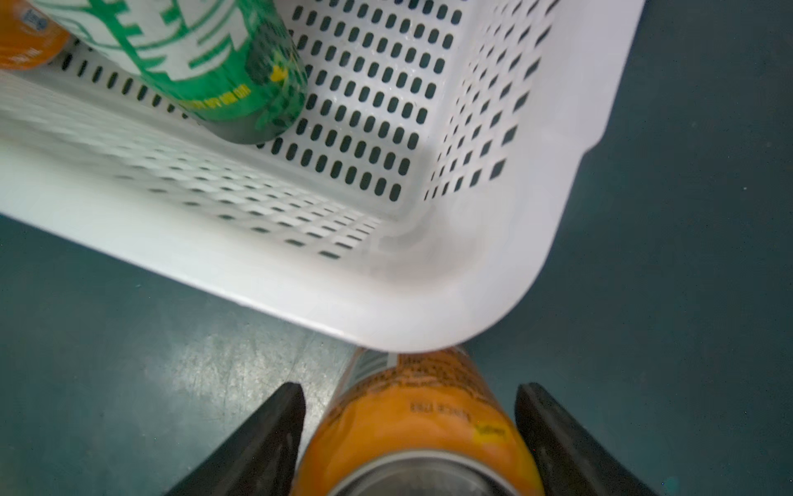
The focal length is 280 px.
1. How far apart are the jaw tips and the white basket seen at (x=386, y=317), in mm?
46 mm.
